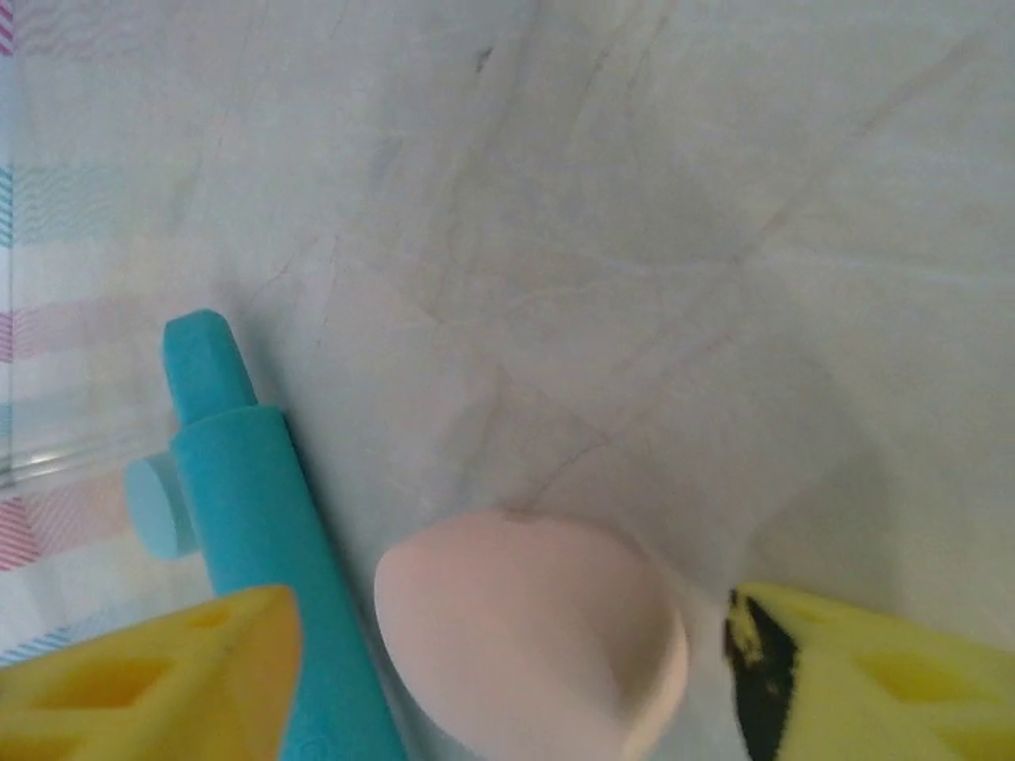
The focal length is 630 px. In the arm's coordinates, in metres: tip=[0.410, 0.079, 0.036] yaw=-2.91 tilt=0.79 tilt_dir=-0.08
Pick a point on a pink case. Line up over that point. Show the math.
Pink case: at (532, 634)
Going straight down, the gripper lands at: (517, 612)
Error right in the image ≈ 0.002 m
Error up in the image ≈ -0.003 m
Image right, in the arm's axes = (cos(yaw), sin(yaw)) = (cos(-2.91), sin(-2.91)) = (-0.973, -0.230)
Image up, in the arm's axes = (-sin(yaw), cos(yaw)) = (0.230, -0.973)
Move = error right × image right + error up × image up = 0.002 × (-0.973, -0.230) + (-0.003) × (0.230, -0.973) = (-0.003, 0.002) m
Goal = tip + move = (0.410, 0.079) + (-0.003, 0.002) = (0.407, 0.081) m
Distance to move = √((-0.003)² + 0.002²) = 0.004 m
Lined up to begin with (within 0.02 m)? 0.004 < 0.02, so yes
